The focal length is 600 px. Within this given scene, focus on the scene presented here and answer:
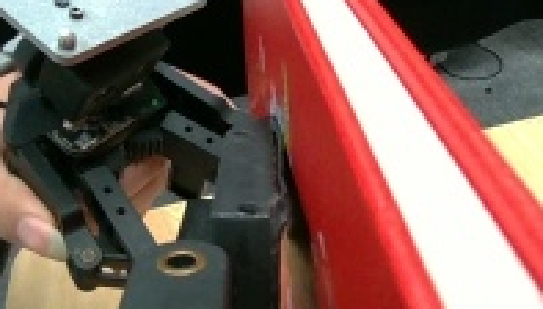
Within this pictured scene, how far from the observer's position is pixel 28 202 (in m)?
0.223

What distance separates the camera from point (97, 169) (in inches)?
8.92

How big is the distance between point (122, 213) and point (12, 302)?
0.242 metres

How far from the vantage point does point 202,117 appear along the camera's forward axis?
25.8cm

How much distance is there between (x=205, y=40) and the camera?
1394 mm

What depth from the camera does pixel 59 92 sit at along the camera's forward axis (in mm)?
208

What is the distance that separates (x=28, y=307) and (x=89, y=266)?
23.4cm

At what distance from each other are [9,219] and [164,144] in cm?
6.6

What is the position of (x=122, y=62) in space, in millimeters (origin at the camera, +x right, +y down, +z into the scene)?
(-51, -32, 204)

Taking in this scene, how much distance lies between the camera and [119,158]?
243mm

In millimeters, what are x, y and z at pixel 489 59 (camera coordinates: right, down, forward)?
(664, -292, 1807)

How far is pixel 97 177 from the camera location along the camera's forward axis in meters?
0.224

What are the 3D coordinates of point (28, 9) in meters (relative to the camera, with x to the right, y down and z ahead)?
(-0.075, -0.045, 0.184)

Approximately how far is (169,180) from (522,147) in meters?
0.319

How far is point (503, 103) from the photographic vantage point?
63.66 inches

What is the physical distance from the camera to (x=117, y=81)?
206 mm

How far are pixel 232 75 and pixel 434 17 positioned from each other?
0.556m
